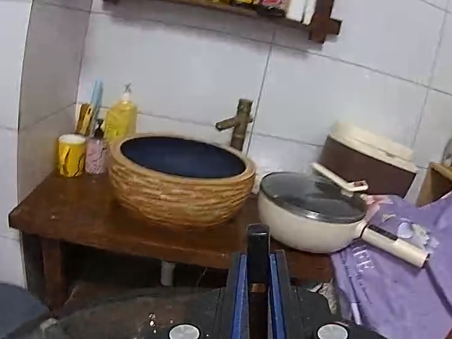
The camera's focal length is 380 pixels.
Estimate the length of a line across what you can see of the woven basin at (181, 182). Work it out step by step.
Real size ≈ 34.2 cm
Opposite edges: (108, 166), (246, 198)
Apparent size = √((246 - 108)² + (198 - 166)²) = 142 px
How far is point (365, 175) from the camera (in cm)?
105.0
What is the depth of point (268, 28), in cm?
114.1
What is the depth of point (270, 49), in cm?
116.3
